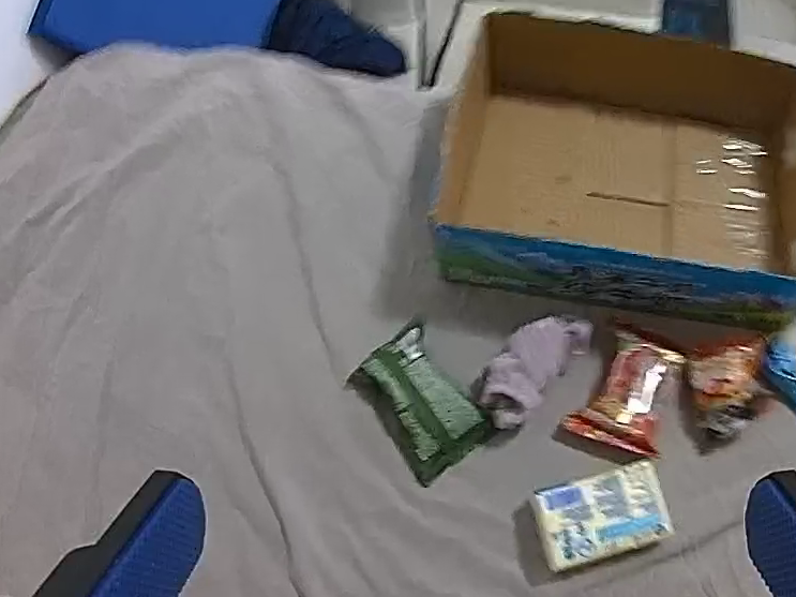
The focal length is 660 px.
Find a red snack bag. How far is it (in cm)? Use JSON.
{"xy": [620, 416], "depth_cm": 46.5}
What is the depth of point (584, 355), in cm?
49.7
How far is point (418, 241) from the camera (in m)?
0.541
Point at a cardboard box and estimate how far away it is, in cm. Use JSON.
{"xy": [620, 169], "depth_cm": 56.8}
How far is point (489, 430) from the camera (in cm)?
46.9
